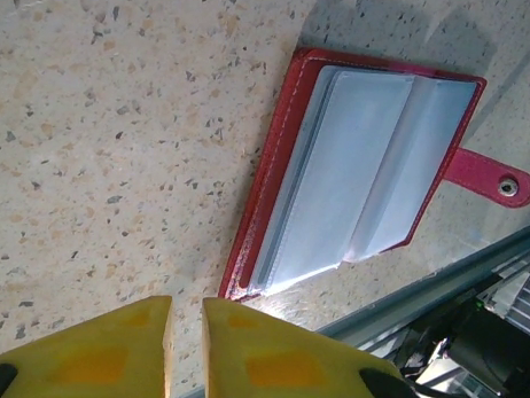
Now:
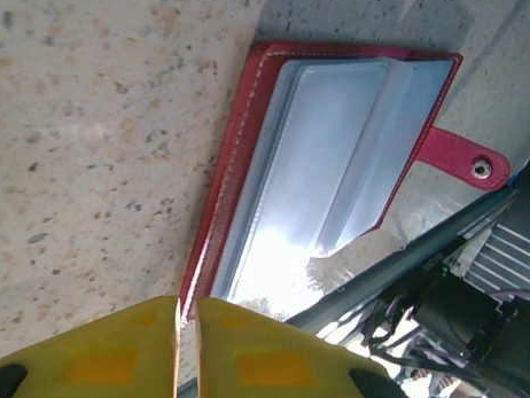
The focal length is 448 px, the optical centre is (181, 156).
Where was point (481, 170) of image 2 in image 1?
[507, 188]
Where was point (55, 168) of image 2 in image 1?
[135, 138]
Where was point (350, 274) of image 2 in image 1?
[380, 293]
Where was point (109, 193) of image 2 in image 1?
[173, 168]
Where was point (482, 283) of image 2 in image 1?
[523, 330]
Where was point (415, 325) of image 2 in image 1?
[450, 364]
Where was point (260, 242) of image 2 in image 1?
[297, 234]
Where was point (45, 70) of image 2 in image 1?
[136, 55]
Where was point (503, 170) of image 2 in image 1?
[529, 188]
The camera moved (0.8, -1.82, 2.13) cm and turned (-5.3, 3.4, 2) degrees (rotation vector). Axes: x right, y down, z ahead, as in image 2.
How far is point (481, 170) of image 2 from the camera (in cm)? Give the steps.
Same point in image 1: (507, 188)
Lens distortion: small
With the camera's turn undone = (507, 188) rotated by (5.3, -3.4, -2) degrees = (468, 136)
Parallax in y = 136 - 170 = -34 px
Pixels from centre = 136 - 156 = -20 px
Depth = (focal length * move down - pixels from centre * move ahead) / parallax = (448 * (-1.82) - (-20) * 2.13) / (-34) = (-815.36 - (-42.6)) / (-34) = -772.76 / (-34) = 22.7 cm
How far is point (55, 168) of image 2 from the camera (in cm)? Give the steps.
Same point in image 1: (135, 138)
Lens distortion: small
With the camera's turn undone = (135, 138) rotated by (5.3, -3.4, -2) degrees = (106, 98)
Parallax in y = 98 - 168 = -70 px
Pixels from centre = 98 - 156 = -58 px
Depth = (focal length * move down - pixels from centre * move ahead) / parallax = (448 * (-1.82) - (-58) * 2.13) / (-70) = (-815.36 - (-123.54)) / (-70) = -691.82 / (-70) = 9.9 cm
